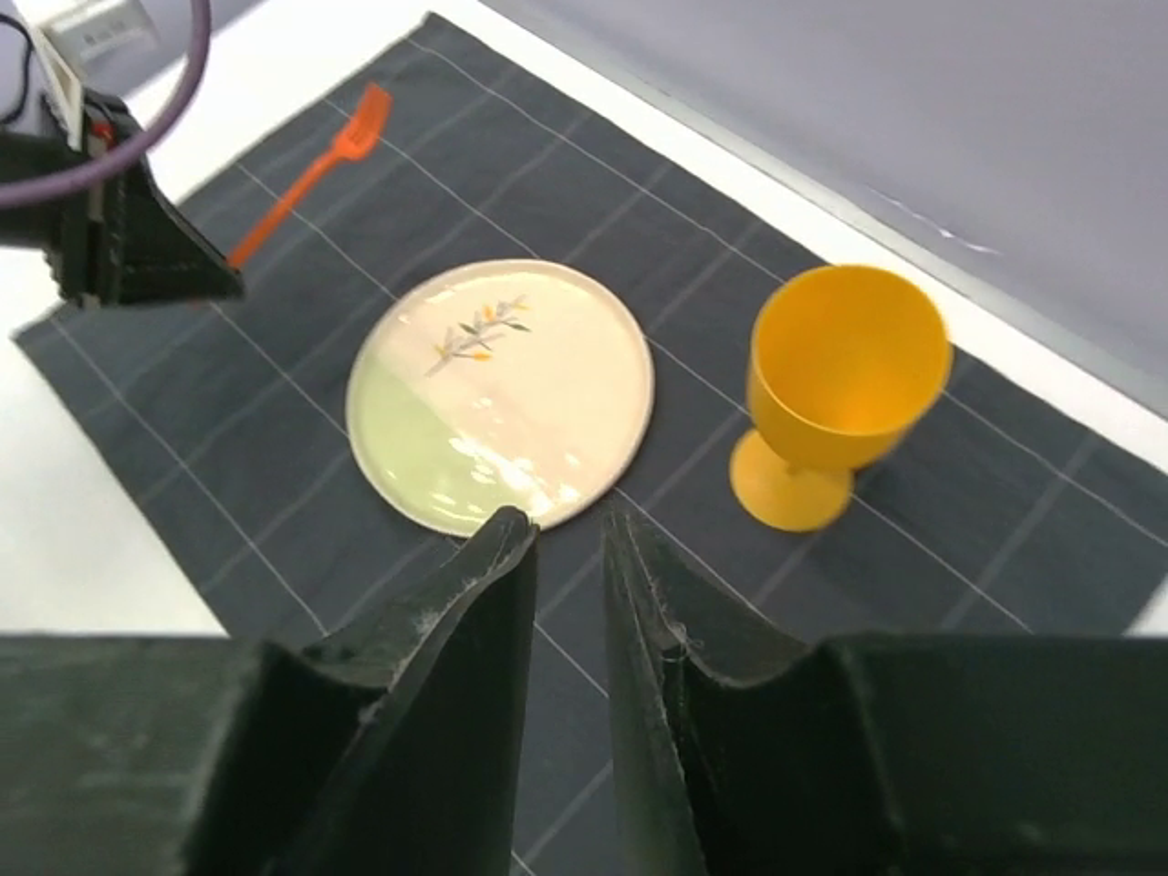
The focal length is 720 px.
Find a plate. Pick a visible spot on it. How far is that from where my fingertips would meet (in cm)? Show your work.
Where the fingertips would meet: pixel (567, 522), depth ~ 14.9 cm
Plate: pixel (500, 384), depth ~ 49.8 cm
Ahead = object depth - fingertip depth = 49.8 - 14.9 = 34.9 cm
Right of the fingertips ~ -5.2 cm
Down from the fingertips ~ -5.2 cm
Straight-line distance = sqrt(ahead**2 + right**2 + down**2) = sqrt(34.9**2 + (-5.2)**2 + (-5.2)**2) = 35.7 cm
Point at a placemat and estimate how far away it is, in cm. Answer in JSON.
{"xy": [1004, 521], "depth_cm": 42.8}
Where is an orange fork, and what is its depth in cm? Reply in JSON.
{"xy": [354, 141], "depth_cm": 45.3}
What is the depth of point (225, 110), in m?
0.65
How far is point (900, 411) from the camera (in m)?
0.34
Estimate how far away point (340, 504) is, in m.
0.48
